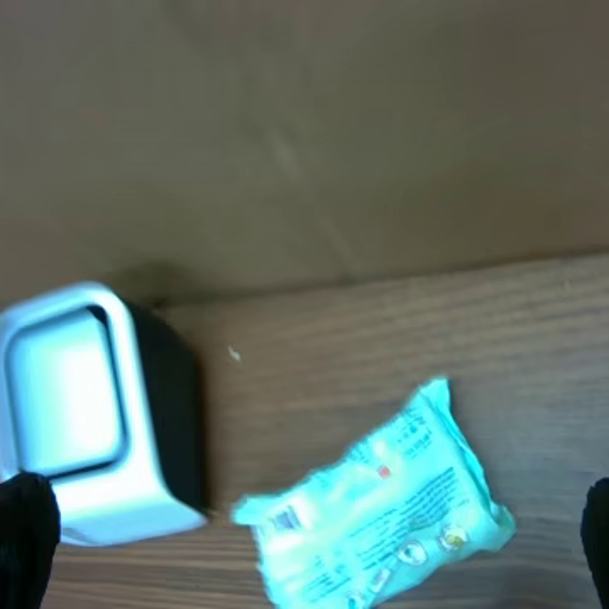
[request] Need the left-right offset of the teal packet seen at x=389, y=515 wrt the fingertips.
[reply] Right 0.029 m
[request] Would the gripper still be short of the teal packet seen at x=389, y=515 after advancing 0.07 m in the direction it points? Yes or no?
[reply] Yes
